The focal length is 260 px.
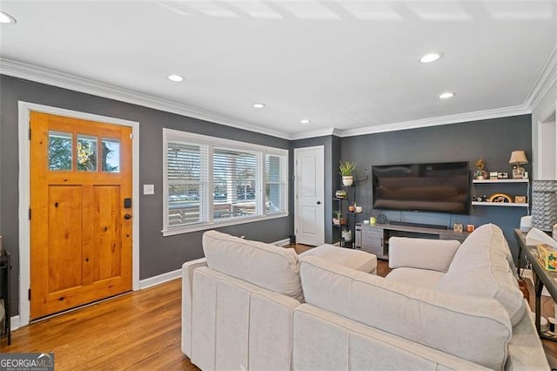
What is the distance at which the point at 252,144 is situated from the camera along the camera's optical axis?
4953mm

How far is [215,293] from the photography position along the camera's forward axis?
1708 mm

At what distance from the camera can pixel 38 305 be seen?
2.57 meters

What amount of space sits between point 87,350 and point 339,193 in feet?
14.0

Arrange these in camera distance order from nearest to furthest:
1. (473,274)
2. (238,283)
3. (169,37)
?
(473,274) < (238,283) < (169,37)

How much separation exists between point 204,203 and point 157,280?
1.26 metres

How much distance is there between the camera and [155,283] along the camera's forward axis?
3.47 metres

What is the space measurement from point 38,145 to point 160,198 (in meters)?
1.36

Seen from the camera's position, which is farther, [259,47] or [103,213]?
[103,213]

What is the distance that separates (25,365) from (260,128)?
4.17 meters

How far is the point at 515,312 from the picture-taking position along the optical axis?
1.01 m

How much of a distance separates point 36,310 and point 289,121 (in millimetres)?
3992

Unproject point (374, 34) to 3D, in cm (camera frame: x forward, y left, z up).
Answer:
(195, -71, 111)

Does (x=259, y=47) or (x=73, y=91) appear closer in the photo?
(x=259, y=47)

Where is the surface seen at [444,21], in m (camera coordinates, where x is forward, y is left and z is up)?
(1.81, -1.13, 1.12)

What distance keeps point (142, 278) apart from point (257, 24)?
3156 mm

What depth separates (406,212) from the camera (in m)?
4.74

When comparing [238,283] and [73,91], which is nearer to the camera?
[238,283]

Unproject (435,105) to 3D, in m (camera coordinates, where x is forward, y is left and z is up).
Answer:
(3.71, -2.20, 1.12)

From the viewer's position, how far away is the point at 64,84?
8.87ft

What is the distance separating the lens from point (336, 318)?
1.19m

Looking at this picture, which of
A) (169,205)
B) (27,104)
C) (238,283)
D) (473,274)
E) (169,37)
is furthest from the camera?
(169,205)

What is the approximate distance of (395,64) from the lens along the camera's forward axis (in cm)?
243
